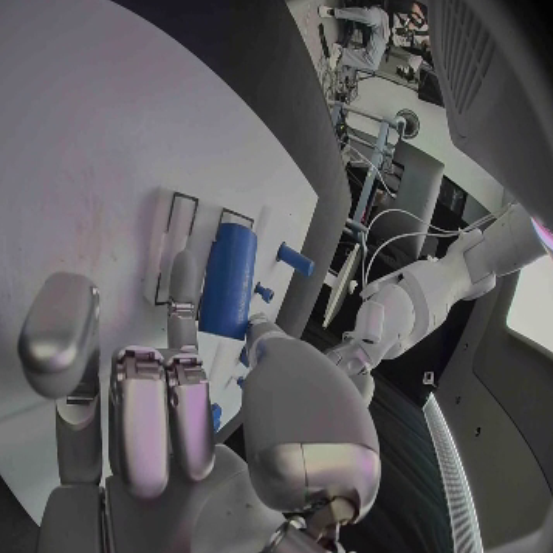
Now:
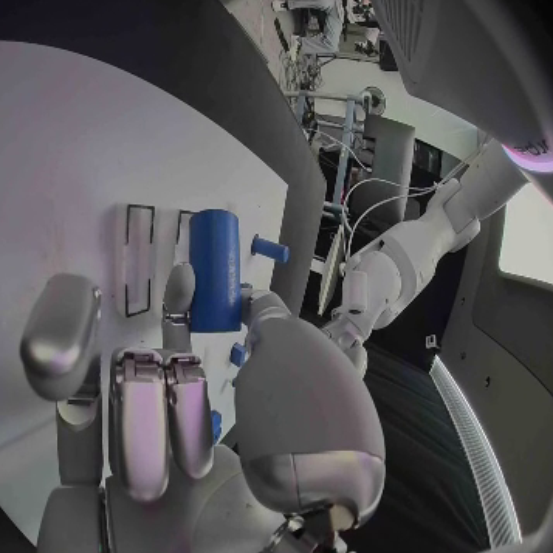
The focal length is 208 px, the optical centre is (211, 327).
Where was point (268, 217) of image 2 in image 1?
[296, 226]
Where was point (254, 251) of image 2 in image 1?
[279, 258]
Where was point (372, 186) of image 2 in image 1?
[396, 216]
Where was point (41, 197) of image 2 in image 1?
[82, 164]
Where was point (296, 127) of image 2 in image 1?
[334, 141]
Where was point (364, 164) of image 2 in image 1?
[389, 189]
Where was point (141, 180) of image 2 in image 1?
[187, 167]
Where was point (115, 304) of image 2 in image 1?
[144, 290]
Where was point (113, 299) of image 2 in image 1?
[143, 285]
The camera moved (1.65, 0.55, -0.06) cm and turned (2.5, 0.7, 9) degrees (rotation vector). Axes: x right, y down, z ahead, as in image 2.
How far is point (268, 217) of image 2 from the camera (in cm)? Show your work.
Match in image 1: (296, 226)
Lens distortion: too large to triangulate
Depth ≈ 26.4 cm
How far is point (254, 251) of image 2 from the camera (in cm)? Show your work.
Match in image 1: (279, 258)
Lens distortion: too large to triangulate
Depth ≈ 24.0 cm
